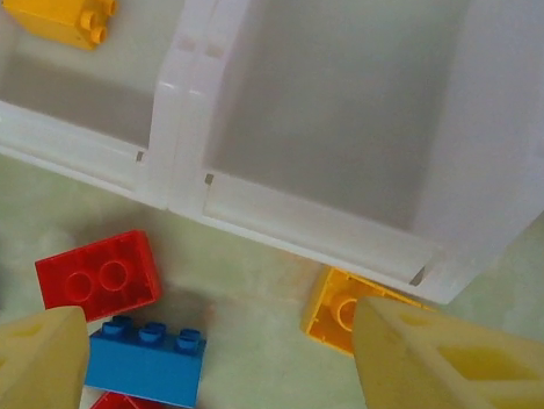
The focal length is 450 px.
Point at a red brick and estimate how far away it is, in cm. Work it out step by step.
Location: (98, 275)
Edges: (88, 244), (110, 315)
Span in the image = √((110 - 88)² + (315 - 244)²) = 74 px
Real span ≈ 3.2 cm
Distance from the camera = focal length × real span / span in the image = 450 × 3.2 / 74 = 19.5 cm
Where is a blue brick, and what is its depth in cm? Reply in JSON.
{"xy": [144, 360], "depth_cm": 18.1}
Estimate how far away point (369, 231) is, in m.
0.17
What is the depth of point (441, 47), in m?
0.23
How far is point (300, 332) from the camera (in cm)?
20.9
